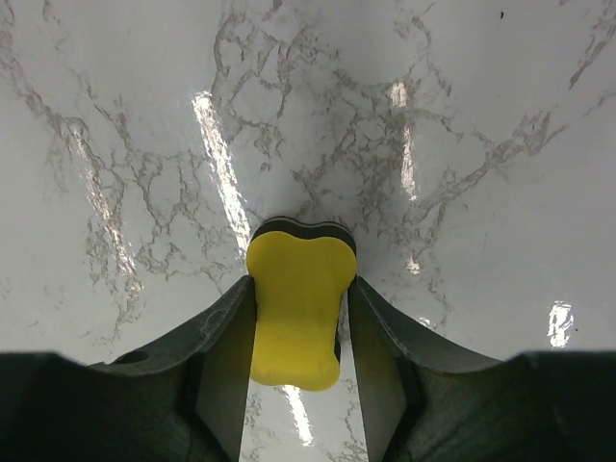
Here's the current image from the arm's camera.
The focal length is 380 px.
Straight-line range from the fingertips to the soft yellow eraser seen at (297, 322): 0.015m.
